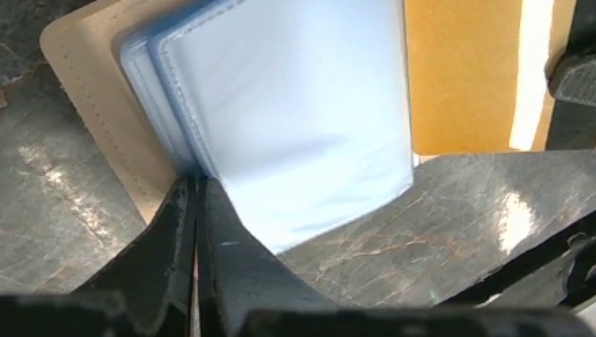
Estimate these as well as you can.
If I'm looking through this camera, how far away is the gold-orange credit card located at (476, 6)? Report lengths in m.
0.138 meters.

Let me know whether the spot at (310, 81) is farther from the camera than 0.33 meters.
No.

What's the spatial distance between the spot at (295, 228) and the gold-orange credit card located at (476, 6)? Report lengths in m.
0.075 meters.

Is the spot at (524, 8) nearer to the point the photo was taken from than the spot at (355, 234)?
Yes.

By how much does the camera's distance to the spot at (565, 100) exceed its distance to the spot at (117, 171)? Report lengths in m.
0.023 meters.

Please identify which of the spot at (244, 18) and the spot at (295, 228) is nearest the camera.
The spot at (244, 18).

I want to know how far the spot at (117, 171) is from the spot at (565, 100). Report lengths in m.
0.111 meters.

